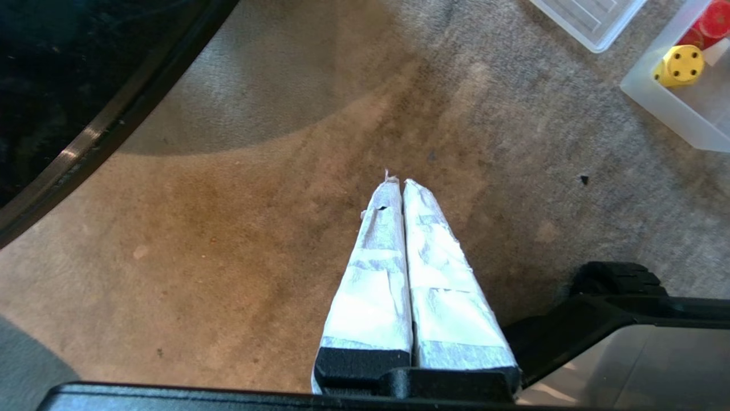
how wide would u say the yellow die at [679, 64] is
Reply in plain English.
Answer:
Measured across, the yellow die at [679, 64] comes to 2.1 inches.
what is distance of the yellow die at [679, 64] to the camera
Reply in plain English.
Answer:
The camera is separated from the yellow die at [679, 64] by 19.2 inches.
